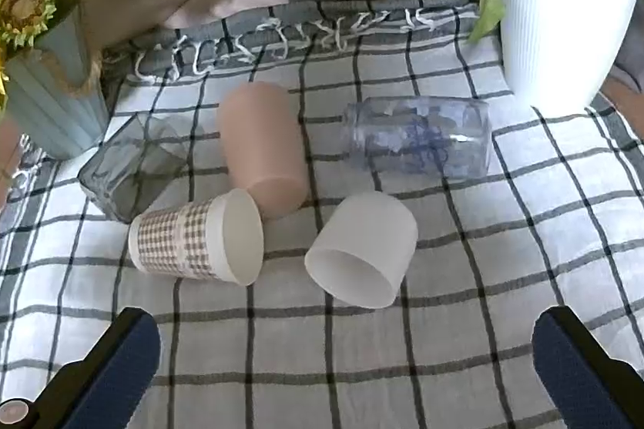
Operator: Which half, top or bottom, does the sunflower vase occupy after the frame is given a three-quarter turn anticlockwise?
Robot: top
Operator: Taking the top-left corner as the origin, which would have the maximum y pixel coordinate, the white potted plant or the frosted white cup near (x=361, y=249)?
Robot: the frosted white cup
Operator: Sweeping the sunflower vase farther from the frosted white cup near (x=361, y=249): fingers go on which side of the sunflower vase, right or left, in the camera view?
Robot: right
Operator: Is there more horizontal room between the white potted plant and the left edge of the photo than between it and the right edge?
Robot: yes
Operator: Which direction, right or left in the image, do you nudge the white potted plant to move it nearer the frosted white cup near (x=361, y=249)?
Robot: left
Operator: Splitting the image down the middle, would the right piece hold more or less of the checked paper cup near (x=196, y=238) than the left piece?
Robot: less
